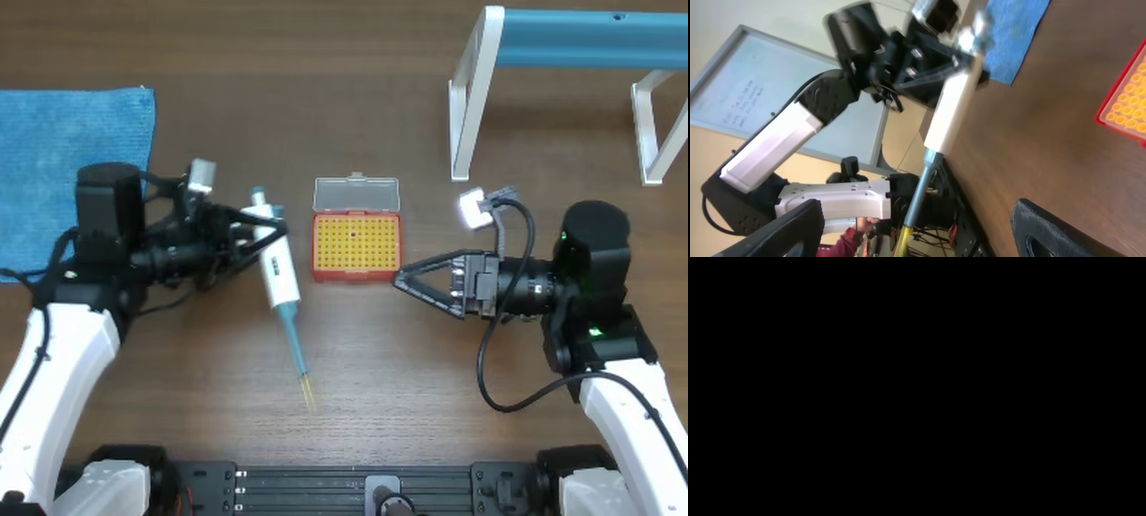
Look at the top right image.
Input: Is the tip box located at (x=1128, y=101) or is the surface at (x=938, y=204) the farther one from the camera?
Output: the surface at (x=938, y=204)
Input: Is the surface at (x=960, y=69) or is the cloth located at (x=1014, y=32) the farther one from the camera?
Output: the cloth located at (x=1014, y=32)
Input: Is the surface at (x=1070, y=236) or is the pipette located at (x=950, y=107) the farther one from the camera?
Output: the pipette located at (x=950, y=107)
